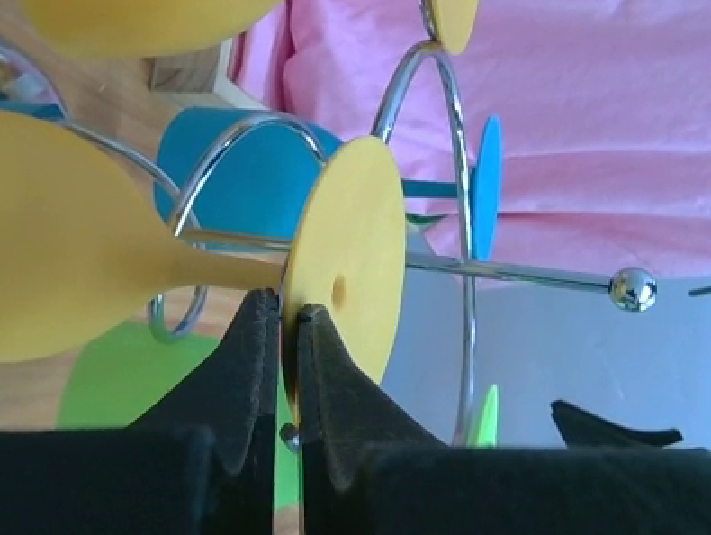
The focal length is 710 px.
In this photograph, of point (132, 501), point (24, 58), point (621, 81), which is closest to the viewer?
point (132, 501)

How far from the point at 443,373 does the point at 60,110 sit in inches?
31.23

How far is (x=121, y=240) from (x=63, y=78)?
25.5cm

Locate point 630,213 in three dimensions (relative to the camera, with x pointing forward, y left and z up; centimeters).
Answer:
(65.0, -24.5, 4.9)

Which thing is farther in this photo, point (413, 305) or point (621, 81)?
point (413, 305)

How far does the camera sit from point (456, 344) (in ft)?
3.50

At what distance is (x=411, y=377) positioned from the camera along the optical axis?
1081 millimetres

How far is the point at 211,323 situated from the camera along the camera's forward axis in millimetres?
584

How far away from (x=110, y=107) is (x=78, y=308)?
28.5 centimetres

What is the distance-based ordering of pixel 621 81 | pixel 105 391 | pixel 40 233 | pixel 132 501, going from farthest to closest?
pixel 621 81 → pixel 105 391 → pixel 40 233 → pixel 132 501

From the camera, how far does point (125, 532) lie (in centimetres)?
3.2

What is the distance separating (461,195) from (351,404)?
237mm

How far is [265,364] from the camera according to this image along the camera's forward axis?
0.10 meters

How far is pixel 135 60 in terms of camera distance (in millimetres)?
448

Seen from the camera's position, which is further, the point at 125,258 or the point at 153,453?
the point at 125,258

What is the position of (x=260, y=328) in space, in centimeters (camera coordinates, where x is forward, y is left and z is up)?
(11.7, 1.6, -1.0)

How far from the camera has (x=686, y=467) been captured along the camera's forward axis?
0.118 feet

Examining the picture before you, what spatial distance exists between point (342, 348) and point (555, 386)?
966mm

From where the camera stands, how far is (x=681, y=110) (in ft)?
1.97

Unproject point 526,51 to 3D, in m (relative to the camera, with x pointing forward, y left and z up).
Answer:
(0.614, -0.148, 0.188)

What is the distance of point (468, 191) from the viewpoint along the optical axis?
12.54 inches

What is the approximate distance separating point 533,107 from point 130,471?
63.5 cm

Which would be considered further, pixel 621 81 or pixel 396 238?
pixel 621 81
